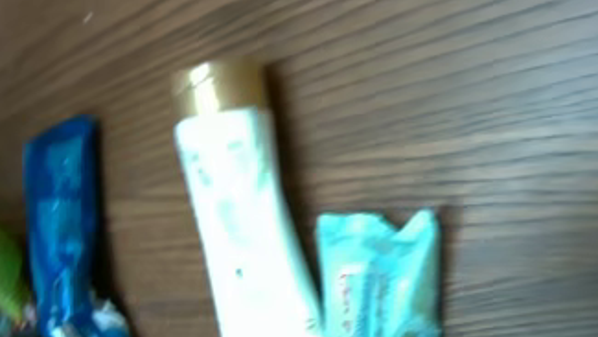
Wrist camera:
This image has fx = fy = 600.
| the spot at (x=451, y=306) distance from viewpoint | 30.0 cm |
| distance camera to the spot at (x=499, y=100) | 28.4 cm |
| est. distance the spot at (x=391, y=146) to the spot at (x=350, y=321) | 9.3 cm |
